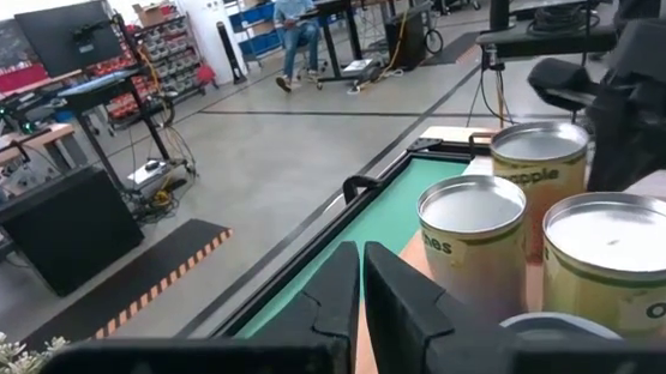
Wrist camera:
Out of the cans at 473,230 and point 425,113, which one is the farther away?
Point 425,113
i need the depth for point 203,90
627 cm
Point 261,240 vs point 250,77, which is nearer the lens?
Point 261,240
